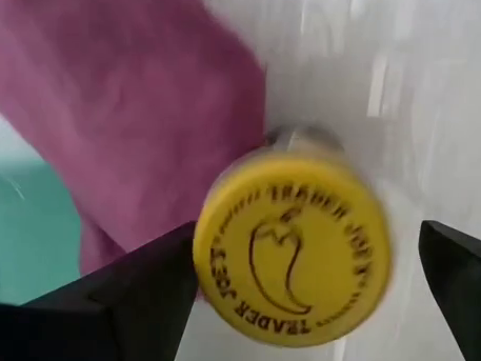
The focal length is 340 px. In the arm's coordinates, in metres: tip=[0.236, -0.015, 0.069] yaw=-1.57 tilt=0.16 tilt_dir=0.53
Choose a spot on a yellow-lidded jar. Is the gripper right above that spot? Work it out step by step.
Yellow-lidded jar: pixel (293, 253)
Going straight down, the gripper lands at: (315, 238)
Gap right in the image ≈ -0.006 m
Gap up in the image ≈ 0.009 m, after correcting for the viewing angle (in raw pixels, the point is below the landing spot)
Image right, in the arm's axes = (cos(yaw), sin(yaw)) = (cos(-1.57), sin(-1.57)) = (0.001, -1.000)
Image up, in the arm's axes = (-sin(yaw), cos(yaw)) = (1.000, 0.001)
Move = gap right × image right + gap up × image up = -0.006 × (0.001, -1.000) + 0.009 × (1.000, 0.001) = (0.009, 0.006) m
New position = tip + move = (0.236, -0.015) + (0.009, 0.006) = (0.245, -0.009) m
Length of the move = √(0.009² + 0.006²) = 0.011 m
Lined up (within 0.02 m)? 0.011 < 0.02, so yes
